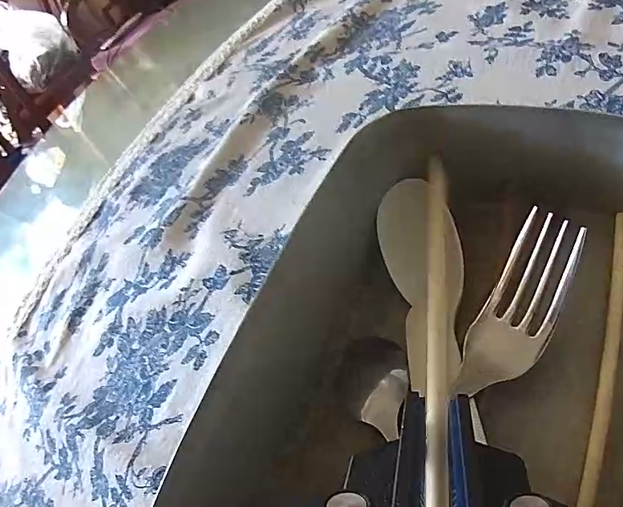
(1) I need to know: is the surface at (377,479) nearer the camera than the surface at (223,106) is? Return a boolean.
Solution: true
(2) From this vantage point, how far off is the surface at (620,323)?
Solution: 14.4cm, roughly.
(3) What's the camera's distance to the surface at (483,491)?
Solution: I'd say 7.8cm.
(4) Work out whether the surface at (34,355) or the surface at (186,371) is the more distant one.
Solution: The surface at (34,355) lies farther out.
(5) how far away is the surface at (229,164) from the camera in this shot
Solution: That's 32.8cm.
